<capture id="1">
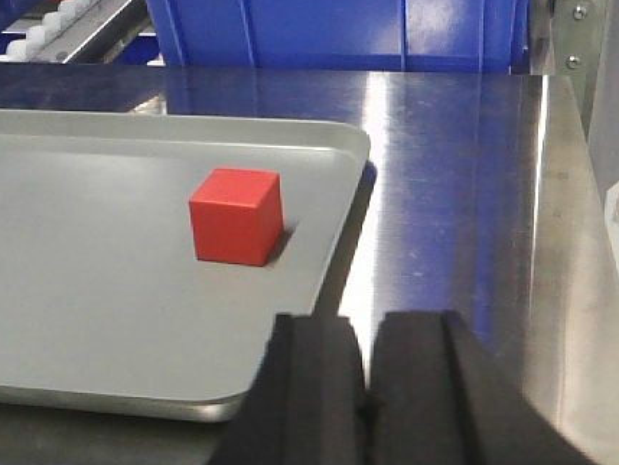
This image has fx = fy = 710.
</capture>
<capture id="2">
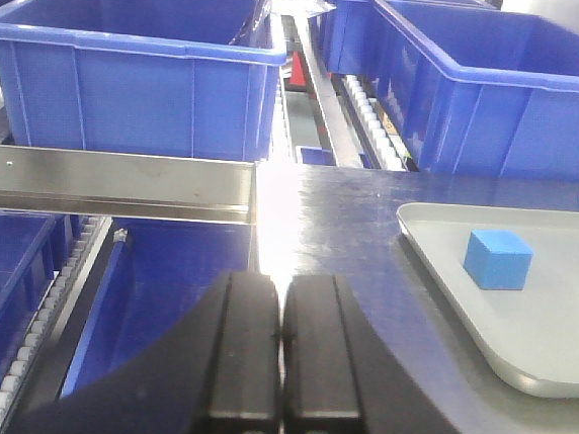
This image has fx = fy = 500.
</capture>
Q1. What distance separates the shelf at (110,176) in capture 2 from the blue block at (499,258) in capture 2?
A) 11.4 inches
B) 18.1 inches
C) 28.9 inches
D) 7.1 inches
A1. B

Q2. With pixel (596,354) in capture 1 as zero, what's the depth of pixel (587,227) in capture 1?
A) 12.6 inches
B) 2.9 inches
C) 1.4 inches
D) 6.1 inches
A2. B

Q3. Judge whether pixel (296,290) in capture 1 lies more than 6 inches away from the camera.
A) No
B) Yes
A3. B

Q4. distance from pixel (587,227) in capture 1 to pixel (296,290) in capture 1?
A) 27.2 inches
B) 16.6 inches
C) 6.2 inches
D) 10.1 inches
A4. C

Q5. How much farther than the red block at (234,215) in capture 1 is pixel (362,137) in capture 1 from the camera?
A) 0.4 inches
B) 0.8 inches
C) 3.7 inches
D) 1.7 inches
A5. C

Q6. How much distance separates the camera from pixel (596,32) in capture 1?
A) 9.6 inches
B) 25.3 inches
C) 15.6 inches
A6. B

